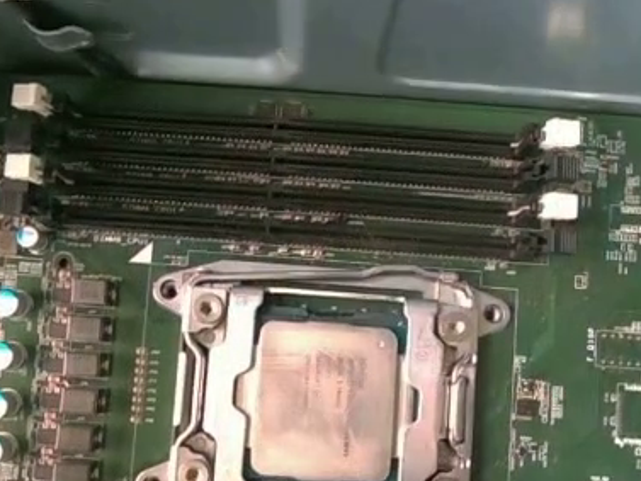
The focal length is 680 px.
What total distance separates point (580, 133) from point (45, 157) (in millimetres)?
155

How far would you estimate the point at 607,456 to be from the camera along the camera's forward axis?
0.623ft

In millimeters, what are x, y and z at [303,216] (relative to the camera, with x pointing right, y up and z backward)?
(-5, 7, -199)

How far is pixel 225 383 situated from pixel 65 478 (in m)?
0.05

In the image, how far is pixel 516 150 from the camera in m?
0.20

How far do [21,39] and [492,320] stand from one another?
155mm

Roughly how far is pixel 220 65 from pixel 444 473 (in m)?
0.13

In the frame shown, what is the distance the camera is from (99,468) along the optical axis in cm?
18.5

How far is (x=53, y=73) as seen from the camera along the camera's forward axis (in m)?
0.20

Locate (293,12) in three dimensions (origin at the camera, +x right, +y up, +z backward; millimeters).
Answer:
(-7, 55, -170)

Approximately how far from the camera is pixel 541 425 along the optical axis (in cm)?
19.1

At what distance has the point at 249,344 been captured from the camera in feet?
0.61

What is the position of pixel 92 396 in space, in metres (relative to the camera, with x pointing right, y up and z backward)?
(-0.063, -0.043, -0.182)

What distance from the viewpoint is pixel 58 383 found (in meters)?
0.19

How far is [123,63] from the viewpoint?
0.20 m

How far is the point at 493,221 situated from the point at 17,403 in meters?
0.15

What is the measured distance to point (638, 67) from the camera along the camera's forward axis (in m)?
0.18

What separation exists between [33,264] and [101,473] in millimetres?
64
